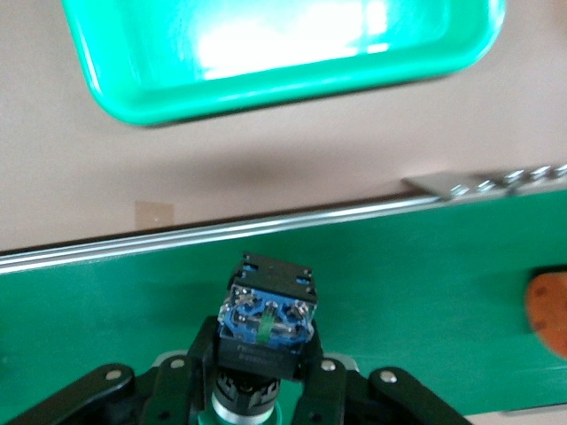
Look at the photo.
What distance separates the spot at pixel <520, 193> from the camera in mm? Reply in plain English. 186 millimetres or so.
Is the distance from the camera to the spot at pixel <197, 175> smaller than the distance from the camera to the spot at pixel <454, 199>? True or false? false
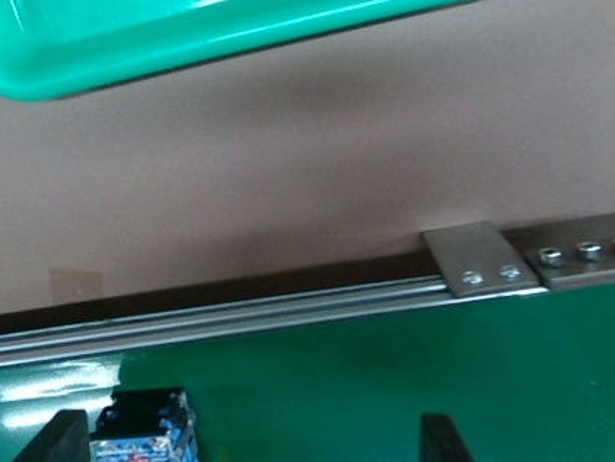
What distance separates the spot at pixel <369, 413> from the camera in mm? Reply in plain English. 241 millimetres or so.
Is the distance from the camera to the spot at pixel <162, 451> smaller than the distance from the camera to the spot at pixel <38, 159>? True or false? true
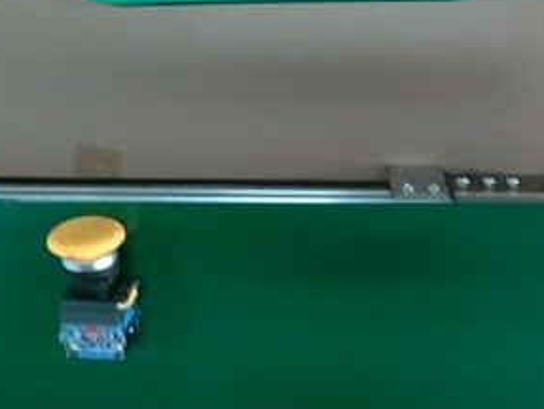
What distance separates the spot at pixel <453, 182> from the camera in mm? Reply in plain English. 416 millimetres or so.
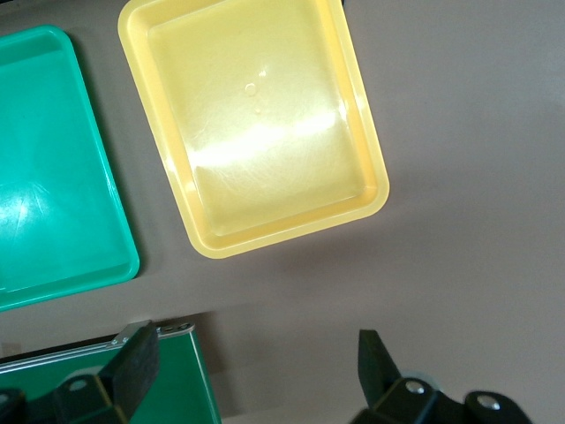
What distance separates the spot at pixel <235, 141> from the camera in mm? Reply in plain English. 451 millimetres or so.
